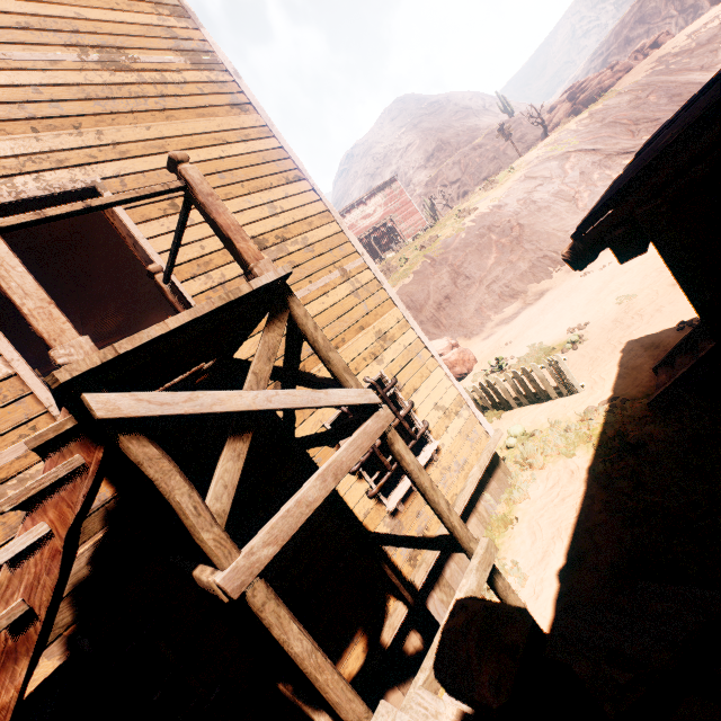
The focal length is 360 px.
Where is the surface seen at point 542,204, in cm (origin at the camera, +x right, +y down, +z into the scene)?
(1059, -908, 2098)

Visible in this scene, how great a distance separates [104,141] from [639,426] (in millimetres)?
8824

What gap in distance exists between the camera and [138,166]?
4.60 meters

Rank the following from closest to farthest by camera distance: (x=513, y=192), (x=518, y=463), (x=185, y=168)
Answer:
1. (x=185, y=168)
2. (x=518, y=463)
3. (x=513, y=192)

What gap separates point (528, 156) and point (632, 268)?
18248mm

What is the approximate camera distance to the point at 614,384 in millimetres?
7496

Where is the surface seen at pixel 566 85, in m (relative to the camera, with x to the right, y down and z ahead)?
(42.81, -57.35, 75.06)

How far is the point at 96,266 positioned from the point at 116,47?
504 cm

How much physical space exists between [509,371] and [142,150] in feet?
35.5

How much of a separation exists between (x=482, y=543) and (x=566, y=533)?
9.64ft

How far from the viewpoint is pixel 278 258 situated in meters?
5.34

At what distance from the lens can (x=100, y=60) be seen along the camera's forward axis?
4.79 metres

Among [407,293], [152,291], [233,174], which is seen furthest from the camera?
[407,293]

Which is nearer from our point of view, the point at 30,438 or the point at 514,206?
the point at 30,438

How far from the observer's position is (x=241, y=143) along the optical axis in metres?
5.69

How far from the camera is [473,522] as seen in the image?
5.91 metres

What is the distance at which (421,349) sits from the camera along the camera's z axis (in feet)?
21.1

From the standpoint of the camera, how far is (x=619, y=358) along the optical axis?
822 cm

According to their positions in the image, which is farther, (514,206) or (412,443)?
(514,206)

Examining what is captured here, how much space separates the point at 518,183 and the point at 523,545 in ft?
79.6

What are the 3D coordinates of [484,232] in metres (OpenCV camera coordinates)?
(7.40, -7.60, 21.42)

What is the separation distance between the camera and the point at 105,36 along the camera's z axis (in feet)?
16.3

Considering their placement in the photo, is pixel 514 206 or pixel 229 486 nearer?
pixel 229 486
